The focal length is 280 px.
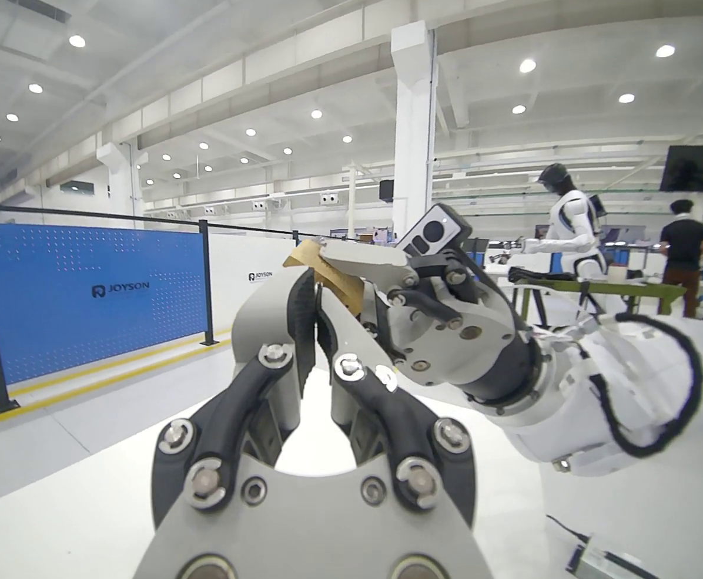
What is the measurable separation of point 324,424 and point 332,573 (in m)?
0.509

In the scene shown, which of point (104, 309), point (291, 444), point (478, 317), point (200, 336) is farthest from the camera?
point (200, 336)

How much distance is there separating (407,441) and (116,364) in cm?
251.6

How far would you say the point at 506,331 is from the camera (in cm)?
16.8

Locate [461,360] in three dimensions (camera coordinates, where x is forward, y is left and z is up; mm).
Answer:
(179, -68, -44)

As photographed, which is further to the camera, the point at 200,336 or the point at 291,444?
the point at 200,336

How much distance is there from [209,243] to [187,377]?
49.63 inches

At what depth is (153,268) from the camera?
2.043m

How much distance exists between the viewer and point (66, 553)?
229 millimetres

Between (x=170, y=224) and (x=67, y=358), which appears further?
(x=170, y=224)

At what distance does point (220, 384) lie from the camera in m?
1.804

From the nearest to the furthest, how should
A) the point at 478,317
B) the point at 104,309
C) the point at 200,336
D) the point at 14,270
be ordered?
the point at 478,317
the point at 14,270
the point at 104,309
the point at 200,336

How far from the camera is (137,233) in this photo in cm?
192.5

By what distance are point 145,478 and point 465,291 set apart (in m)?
0.480

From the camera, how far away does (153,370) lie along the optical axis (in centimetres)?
189.1

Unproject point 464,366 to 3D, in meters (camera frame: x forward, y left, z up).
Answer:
(0.181, -0.071, -0.048)

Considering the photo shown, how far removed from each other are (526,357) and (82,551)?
0.467m

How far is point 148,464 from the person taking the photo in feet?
1.229

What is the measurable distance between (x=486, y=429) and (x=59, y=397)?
2.226 m

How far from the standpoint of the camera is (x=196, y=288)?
2418 mm

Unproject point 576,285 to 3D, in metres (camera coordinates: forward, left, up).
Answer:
(1.586, -1.217, 0.024)

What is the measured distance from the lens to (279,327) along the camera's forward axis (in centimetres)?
9.3
